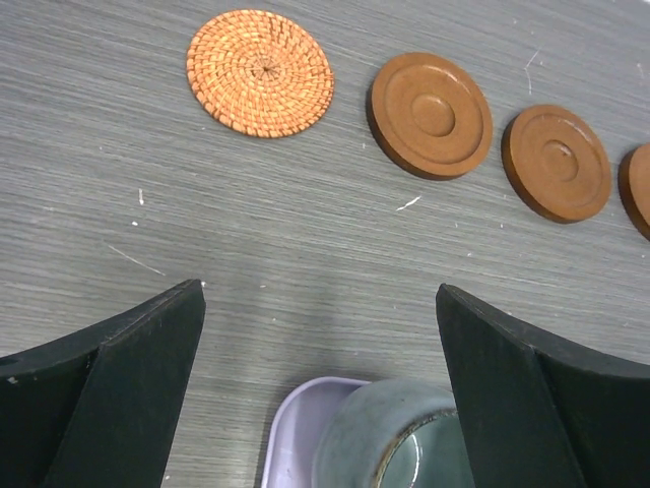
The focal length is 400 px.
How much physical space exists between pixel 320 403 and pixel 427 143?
8.02 inches

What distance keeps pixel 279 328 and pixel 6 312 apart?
14.9cm

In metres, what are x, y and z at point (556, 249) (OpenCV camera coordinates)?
(0.193, 0.003, 0.330)

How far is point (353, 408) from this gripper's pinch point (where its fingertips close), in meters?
0.083

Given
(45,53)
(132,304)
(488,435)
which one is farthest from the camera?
(45,53)

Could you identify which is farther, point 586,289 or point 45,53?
point 586,289

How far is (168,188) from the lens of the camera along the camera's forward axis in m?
0.253

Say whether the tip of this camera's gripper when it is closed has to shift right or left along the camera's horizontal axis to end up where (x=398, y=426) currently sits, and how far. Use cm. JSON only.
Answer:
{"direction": "right", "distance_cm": 3.4}

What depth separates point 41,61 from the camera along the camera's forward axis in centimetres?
25.1

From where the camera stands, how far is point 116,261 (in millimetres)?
234

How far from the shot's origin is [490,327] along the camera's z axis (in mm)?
102

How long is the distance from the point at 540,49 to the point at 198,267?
38.5cm

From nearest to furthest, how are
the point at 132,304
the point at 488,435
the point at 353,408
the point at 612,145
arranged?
1. the point at 488,435
2. the point at 353,408
3. the point at 132,304
4. the point at 612,145

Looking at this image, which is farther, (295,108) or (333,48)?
(333,48)

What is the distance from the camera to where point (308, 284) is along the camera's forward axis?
26.4 centimetres

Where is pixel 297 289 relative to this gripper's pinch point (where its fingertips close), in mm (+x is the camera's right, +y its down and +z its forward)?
(-16, 11, 111)

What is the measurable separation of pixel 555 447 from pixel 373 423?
0.380ft

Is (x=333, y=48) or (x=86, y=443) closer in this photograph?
(x=86, y=443)

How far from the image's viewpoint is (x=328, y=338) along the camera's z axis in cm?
25.8

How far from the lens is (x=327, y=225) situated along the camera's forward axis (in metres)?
0.278

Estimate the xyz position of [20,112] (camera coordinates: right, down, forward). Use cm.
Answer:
(-18.6, -8.1, 24.0)

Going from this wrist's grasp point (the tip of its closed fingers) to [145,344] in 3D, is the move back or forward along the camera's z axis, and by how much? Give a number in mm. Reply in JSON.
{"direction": "back", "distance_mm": 49}

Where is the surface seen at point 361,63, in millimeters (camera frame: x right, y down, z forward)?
(29, -148, 322)

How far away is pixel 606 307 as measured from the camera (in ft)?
1.084

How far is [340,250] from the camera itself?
0.276m

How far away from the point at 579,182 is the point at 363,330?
0.791 feet

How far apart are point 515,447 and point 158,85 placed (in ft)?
0.932
